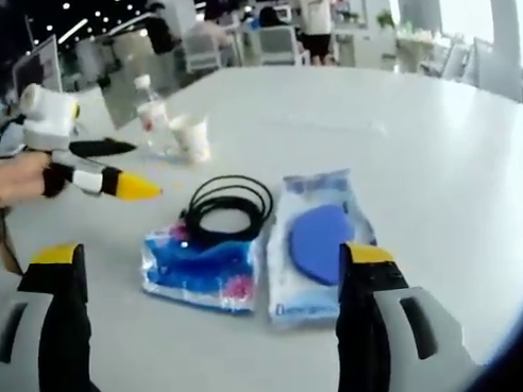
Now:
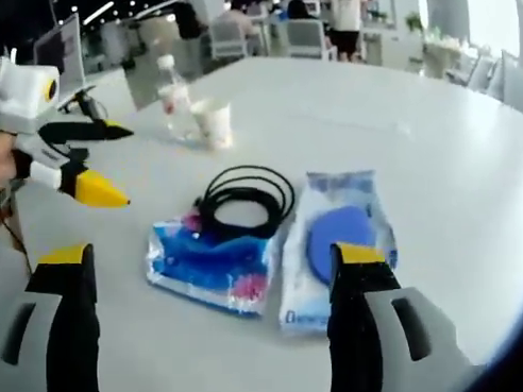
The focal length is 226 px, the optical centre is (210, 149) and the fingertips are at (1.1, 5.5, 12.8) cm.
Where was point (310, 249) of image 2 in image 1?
[293, 247]
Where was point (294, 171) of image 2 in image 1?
[271, 177]
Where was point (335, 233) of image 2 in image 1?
[315, 231]
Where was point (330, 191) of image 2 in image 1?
[306, 193]
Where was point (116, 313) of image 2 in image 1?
[113, 322]
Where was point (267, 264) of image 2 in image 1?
[252, 264]
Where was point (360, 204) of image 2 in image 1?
[337, 202]
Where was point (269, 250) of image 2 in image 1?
[253, 251]
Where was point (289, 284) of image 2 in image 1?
[275, 280]
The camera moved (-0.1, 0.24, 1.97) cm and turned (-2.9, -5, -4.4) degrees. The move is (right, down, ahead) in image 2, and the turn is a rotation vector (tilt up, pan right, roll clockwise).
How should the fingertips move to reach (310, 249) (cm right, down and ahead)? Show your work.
Match in image 1: (293, 247)
Lens distortion: too large to triangulate
Depth ~ 19.6 cm
Right of the camera ~ 10.1 cm
Down from the camera ~ 10.1 cm
Offset = (right, down, depth) - fingertips = (10.1, 10.1, 19.6) - (1.1, 5.5, 12.8) = (9.0, 4.6, 6.8) cm
Is that point where the fingertips would close? no
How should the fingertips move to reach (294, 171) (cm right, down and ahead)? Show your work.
Match in image 1: (271, 177)
Lens distortion: small
With the camera's turn undone = (271, 177) rotated by (2.9, 5, 4.4) degrees = (290, 172)
Disparity in x = 290 - 294 = -4 px, too small to triangulate
Depth ~ 32.2 cm
Right of the camera ~ 12.7 cm
Down from the camera ~ 3.4 cm
Offset = (right, down, depth) - fingertips = (12.7, 3.4, 32.2) - (1.1, 5.5, 12.8) = (11.6, -2.1, 19.4) cm
Is that point where the fingertips would close? no
